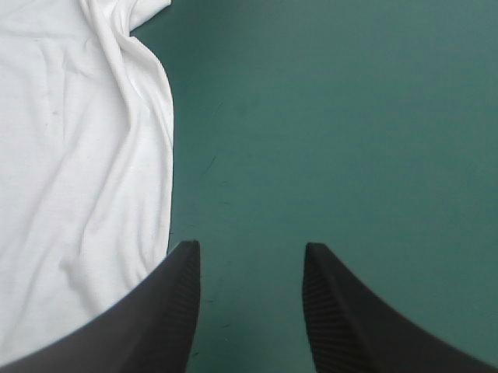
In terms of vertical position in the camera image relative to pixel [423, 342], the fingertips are further up.
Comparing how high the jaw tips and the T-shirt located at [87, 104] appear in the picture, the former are lower.
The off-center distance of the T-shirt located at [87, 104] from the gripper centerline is 16 cm to the left.
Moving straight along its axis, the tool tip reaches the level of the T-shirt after 29 cm.
